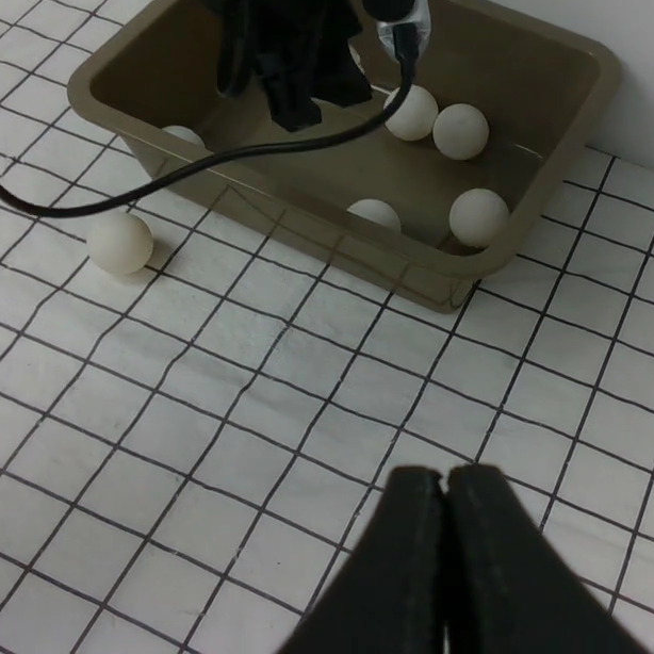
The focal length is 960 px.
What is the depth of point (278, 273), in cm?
64.7
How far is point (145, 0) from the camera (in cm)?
83.2
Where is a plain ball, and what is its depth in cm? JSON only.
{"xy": [479, 213], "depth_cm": 63.9}
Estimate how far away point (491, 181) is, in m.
0.702
